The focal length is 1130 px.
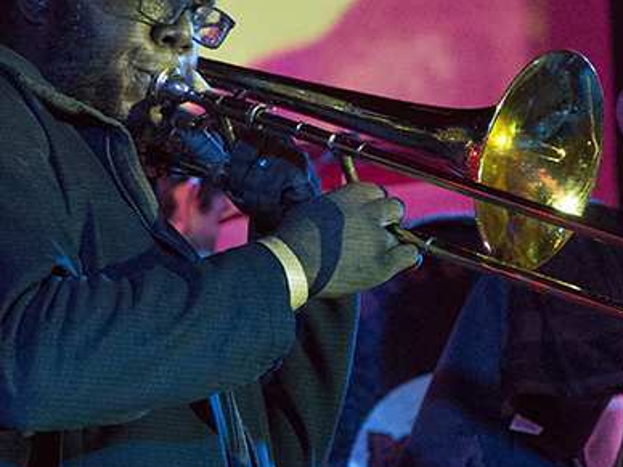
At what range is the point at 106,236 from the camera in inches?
68.6

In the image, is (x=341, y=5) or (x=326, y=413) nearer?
(x=326, y=413)

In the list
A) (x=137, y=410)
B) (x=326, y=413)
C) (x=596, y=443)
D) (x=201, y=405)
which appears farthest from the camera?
(x=596, y=443)

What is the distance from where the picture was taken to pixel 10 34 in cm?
215

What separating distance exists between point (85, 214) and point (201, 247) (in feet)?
4.68

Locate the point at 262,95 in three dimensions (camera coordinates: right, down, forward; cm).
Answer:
(-10, -30, 240)

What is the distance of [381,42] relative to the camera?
3213 mm

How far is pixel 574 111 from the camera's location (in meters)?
2.34

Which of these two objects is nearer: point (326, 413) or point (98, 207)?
point (98, 207)

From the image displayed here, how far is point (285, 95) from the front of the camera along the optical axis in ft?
7.80

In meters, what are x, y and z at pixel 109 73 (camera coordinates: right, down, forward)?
(-0.38, -0.30, 2.07)

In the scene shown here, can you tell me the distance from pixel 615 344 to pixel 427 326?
49 centimetres

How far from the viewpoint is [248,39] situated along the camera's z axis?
3.16 meters

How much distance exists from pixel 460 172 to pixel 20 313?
43.1 inches

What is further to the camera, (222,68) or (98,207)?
(222,68)

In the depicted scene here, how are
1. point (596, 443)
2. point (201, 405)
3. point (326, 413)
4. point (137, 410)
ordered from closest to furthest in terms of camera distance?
point (137, 410)
point (201, 405)
point (326, 413)
point (596, 443)

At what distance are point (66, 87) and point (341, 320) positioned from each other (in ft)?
2.34

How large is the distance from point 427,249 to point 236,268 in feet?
1.51

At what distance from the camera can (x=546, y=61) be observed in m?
2.35

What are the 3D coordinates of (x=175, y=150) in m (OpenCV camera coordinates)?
(-0.28, -0.17, 2.30)

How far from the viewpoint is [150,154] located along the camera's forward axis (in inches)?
92.5

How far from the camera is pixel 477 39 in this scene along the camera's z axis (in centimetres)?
326

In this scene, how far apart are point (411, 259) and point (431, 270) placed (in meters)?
1.45
